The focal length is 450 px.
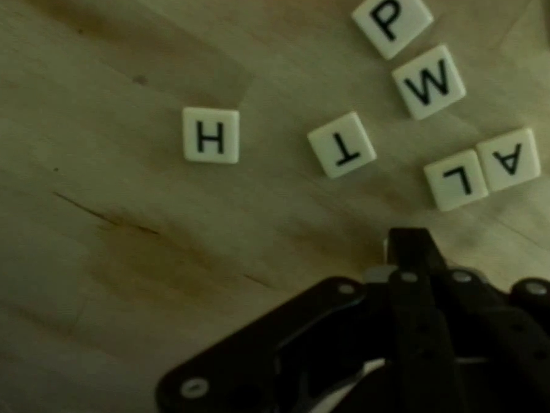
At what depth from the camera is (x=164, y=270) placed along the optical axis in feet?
0.619

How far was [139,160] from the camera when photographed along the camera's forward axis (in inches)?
6.76

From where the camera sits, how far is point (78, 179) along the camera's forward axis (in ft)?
0.582

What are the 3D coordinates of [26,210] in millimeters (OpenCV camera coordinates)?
(-95, 2, 186)

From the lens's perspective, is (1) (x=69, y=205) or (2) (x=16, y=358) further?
(2) (x=16, y=358)

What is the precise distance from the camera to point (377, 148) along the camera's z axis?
158mm

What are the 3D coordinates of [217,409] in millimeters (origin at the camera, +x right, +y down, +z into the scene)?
(-10, 38, 84)

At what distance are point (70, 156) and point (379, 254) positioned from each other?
0.398 feet

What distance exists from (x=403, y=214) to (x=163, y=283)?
0.334 feet

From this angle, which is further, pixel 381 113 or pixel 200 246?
pixel 200 246

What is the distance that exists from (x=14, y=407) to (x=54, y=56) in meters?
0.167

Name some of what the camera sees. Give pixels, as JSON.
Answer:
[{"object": "tile", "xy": [385, 251]}]

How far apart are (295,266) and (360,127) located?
63 millimetres

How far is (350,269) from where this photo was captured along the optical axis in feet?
0.586

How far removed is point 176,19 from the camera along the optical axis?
151mm

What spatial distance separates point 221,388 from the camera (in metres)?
0.086

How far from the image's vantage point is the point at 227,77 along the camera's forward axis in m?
0.156
